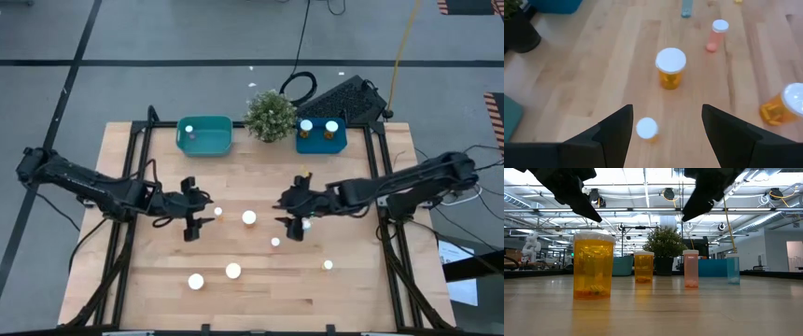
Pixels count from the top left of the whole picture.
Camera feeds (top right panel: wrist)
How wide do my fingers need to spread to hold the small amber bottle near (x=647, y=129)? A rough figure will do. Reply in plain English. Approximately 3 cm.
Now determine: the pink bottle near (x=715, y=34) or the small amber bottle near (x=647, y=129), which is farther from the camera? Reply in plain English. The pink bottle.
